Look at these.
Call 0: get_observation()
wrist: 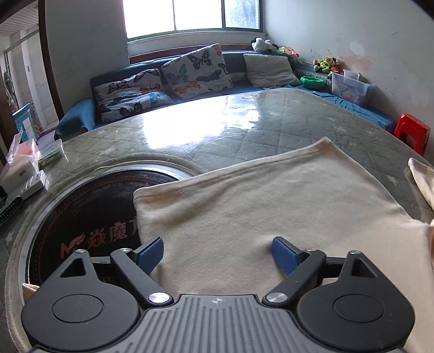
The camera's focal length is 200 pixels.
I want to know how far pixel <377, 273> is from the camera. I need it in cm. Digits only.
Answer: 6.2
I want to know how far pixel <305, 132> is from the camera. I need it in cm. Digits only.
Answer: 34.5
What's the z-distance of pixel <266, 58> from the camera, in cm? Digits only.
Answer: 187.5
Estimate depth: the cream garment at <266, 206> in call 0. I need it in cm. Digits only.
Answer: 20.9
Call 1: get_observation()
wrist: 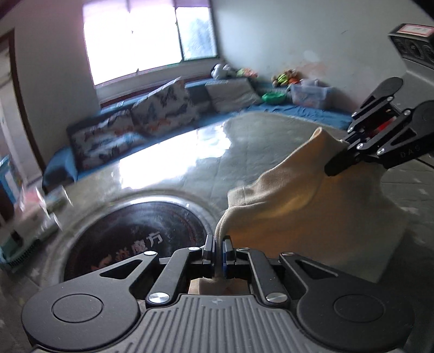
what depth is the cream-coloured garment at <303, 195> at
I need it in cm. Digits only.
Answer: 19.4
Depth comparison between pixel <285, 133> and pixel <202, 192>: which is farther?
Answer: pixel <285, 133>
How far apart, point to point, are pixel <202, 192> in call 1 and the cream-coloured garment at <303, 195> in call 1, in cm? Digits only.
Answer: 18.2
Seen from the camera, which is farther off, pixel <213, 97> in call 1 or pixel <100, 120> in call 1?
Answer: pixel <213, 97> in call 1
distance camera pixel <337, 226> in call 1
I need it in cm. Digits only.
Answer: 18.7
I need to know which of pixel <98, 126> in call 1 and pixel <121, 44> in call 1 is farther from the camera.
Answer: pixel <121, 44> in call 1
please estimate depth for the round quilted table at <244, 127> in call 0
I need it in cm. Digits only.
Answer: 36.3
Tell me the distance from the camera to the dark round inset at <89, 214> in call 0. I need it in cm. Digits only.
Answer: 22.3
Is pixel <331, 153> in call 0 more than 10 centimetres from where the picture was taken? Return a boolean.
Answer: True
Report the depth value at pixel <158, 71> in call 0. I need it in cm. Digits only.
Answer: 159.6
